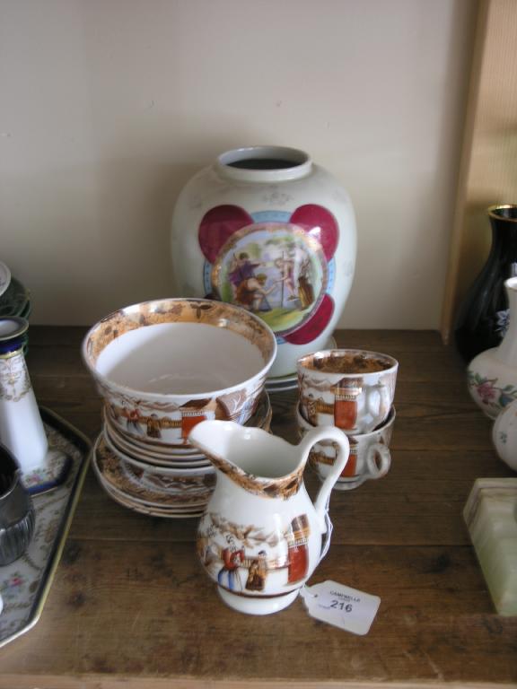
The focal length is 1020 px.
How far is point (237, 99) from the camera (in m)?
0.958
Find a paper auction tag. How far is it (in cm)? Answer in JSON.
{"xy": [341, 606], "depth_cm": 72.6}
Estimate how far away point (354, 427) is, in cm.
80.1
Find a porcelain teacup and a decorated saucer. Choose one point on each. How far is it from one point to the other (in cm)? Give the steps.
Porcelain teacup: at (346, 388), depth ≈ 79.0 cm
Decorated saucer: at (145, 484), depth ≈ 79.3 cm
Offset in the image plane ≈ 17.2 cm
Depth offset = 79.3 - 79.0 = 0.3 cm
Distance = sqrt(offset in the image plane^2 + depth offset^2) = sqrt(17.2^2 + 0.3^2) = 17.2 cm
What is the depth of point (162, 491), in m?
0.787
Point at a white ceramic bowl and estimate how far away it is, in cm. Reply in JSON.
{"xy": [178, 365], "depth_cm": 90.2}
